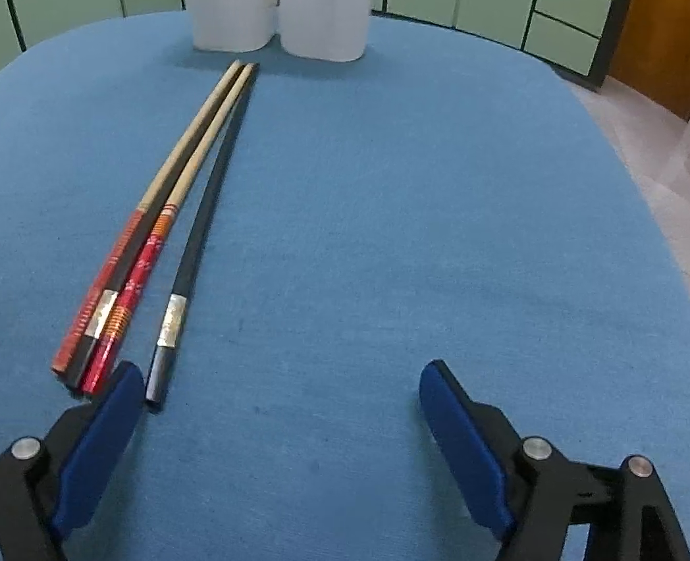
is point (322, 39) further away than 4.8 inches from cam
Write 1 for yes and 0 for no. 1
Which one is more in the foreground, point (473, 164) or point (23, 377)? Point (23, 377)
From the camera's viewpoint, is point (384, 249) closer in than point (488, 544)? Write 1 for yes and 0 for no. 0
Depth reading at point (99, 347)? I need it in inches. About 4.7 inches
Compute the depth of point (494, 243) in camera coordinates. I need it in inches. About 6.8 inches
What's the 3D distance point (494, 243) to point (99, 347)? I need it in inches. About 6.6 inches
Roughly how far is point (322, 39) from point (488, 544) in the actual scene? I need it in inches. About 11.9 inches
